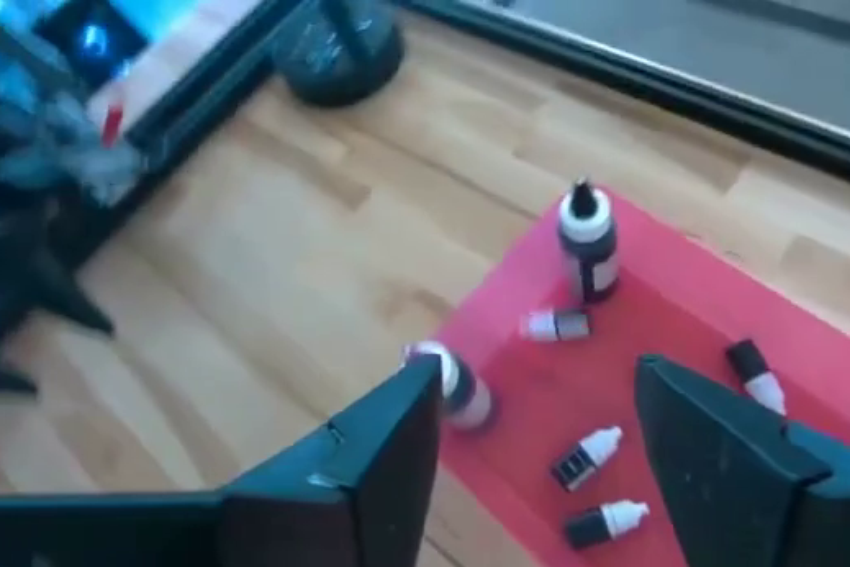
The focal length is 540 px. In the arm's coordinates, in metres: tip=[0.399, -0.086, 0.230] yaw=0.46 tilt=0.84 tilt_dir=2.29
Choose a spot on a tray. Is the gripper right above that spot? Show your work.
Tray: at (536, 476)
Going straight down, the gripper lands at: (628, 493)
Offset right in the picture ~ -0.055 m
Offset up in the picture ~ 0.011 m
Picture right, in the arm's axes = (cos(yaw), sin(yaw)) = (cos(0.46), sin(0.46)) = (0.896, 0.444)
Picture up, in the arm's axes = (-sin(yaw), cos(yaw)) = (-0.444, 0.896)
Move = offset right * picture right + offset up * picture up = -0.055 * (0.896, 0.444) + 0.011 * (-0.444, 0.896) = (-0.054, -0.015) m
New position = tip + move = (0.399, -0.086) + (-0.054, -0.015) = (0.345, -0.101) m
Distance to move = sqrt((-0.054)**2 + (-0.015)**2) = 0.056 m
Lined up (within 0.02 m)? 0.056 >= 0.02, so no
